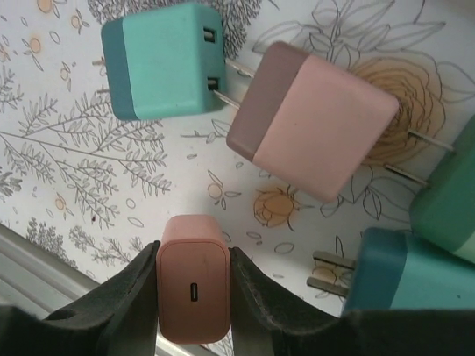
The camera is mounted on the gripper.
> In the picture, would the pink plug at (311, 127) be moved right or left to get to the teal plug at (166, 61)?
left
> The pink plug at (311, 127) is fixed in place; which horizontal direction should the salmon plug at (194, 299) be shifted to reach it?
right
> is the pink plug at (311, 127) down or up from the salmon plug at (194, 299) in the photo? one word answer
up
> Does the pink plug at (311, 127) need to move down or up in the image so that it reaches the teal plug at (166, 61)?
up
